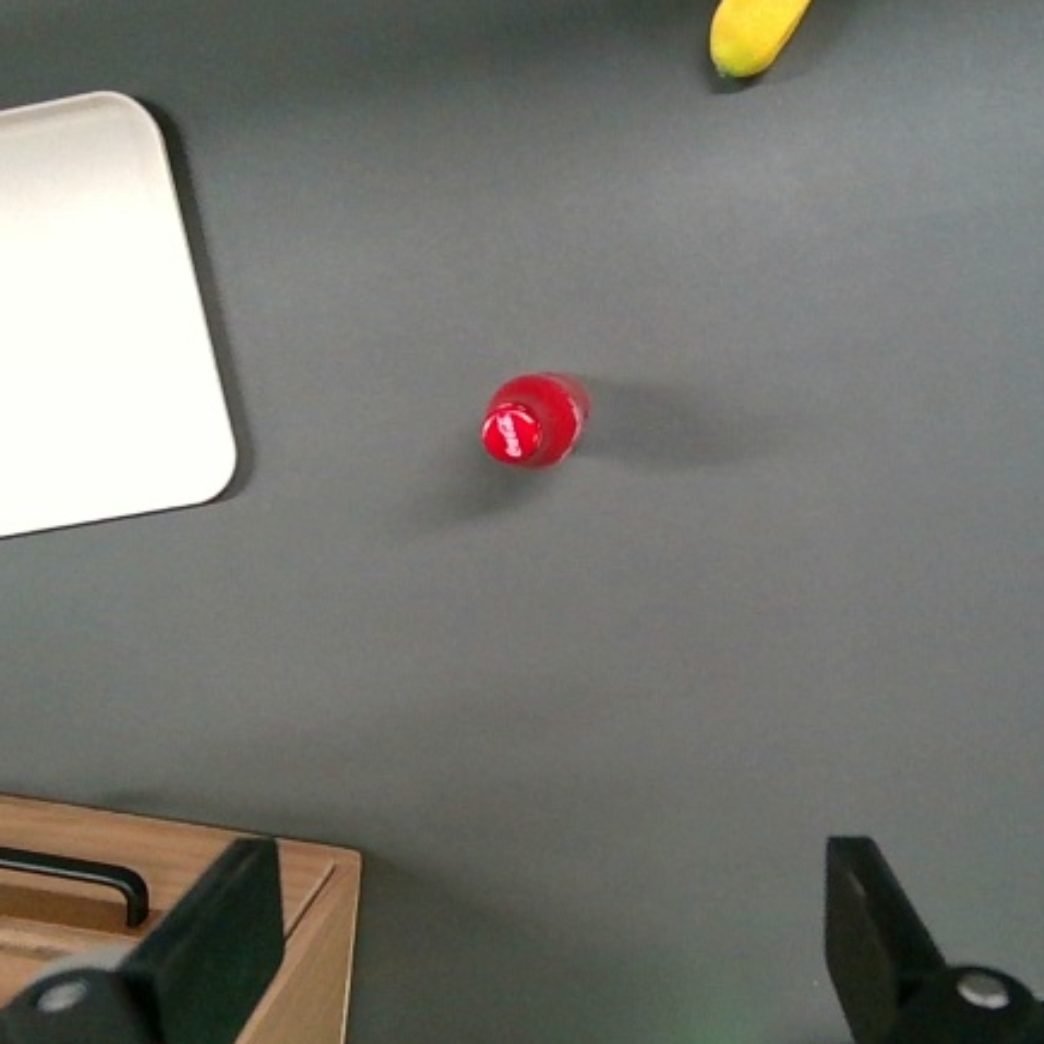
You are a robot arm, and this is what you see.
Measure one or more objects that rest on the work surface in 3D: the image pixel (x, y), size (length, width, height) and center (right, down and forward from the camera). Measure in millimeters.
red bottle: [534, 421]; [48, 45, 147]; [12, -62, 540] mm

